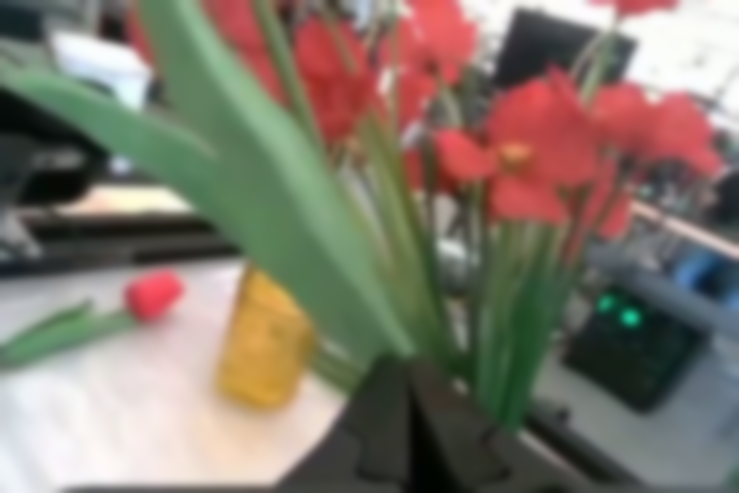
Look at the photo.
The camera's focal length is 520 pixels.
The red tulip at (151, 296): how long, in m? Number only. 0.046
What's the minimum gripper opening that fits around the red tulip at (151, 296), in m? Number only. 0.033
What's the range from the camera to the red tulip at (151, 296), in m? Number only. 0.405
